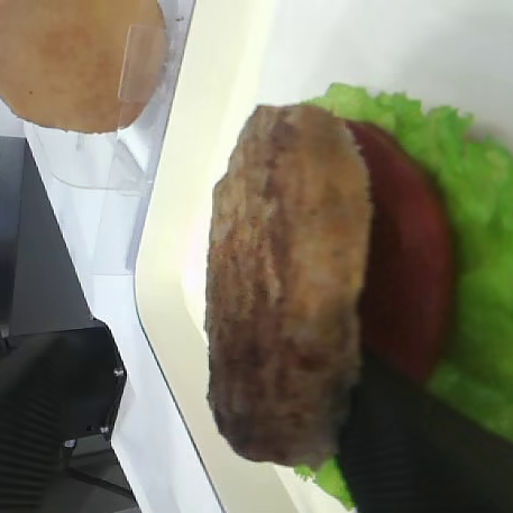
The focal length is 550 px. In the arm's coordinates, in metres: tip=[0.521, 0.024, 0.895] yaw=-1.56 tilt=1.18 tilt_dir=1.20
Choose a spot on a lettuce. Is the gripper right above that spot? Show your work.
Lettuce: pixel (503, 336)
Spot straight below the gripper: (434, 343)
Offset right in the picture ≈ 0.034 m
Offset up in the picture ≈ 0.010 m
Picture right, in the arm's axes = (cos(yaw), sin(yaw)) = (cos(-1.56), sin(-1.56)) = (0.011, -1.000)
Picture up, in the arm's axes = (-sin(yaw), cos(yaw)) = (1.000, 0.011)
Move = offset right · picture right + offset up · picture up = 0.034 · (0.011, -1.000) + 0.010 · (1.000, 0.011) = (0.010, -0.034) m
Goal = tip + move = (0.521, 0.024) + (0.010, -0.034) = (0.531, -0.010) m
Distance to move = √(0.010² + (-0.034)²) = 0.035 m
Lined up (within 0.02 m)? 0.035 ≥ 0.02, so no
